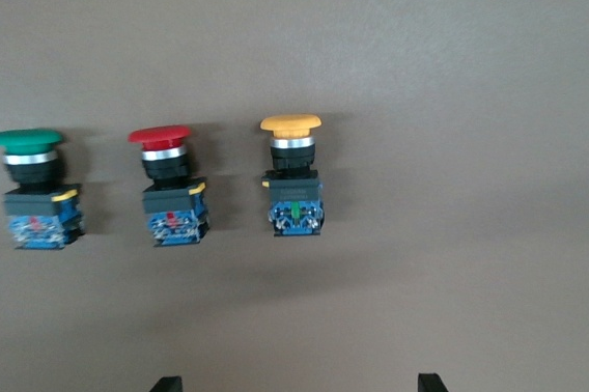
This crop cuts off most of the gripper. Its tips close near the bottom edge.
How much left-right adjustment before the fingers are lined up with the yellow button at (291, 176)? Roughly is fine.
left 1 cm
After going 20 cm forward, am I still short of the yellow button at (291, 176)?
no
